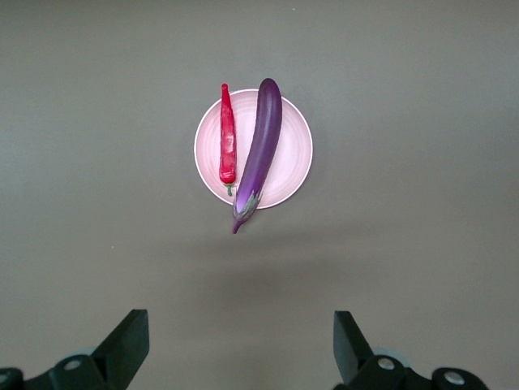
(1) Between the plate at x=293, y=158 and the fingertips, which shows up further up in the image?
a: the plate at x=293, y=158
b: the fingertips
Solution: a
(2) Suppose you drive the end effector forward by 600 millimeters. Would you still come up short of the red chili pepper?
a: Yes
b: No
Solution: b
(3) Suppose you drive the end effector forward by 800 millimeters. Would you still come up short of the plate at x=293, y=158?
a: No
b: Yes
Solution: a
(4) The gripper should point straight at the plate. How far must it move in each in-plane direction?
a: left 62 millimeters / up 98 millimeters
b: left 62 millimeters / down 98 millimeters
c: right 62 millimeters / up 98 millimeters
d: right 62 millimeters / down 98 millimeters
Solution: c
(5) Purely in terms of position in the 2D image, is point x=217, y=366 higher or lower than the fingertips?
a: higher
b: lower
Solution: b
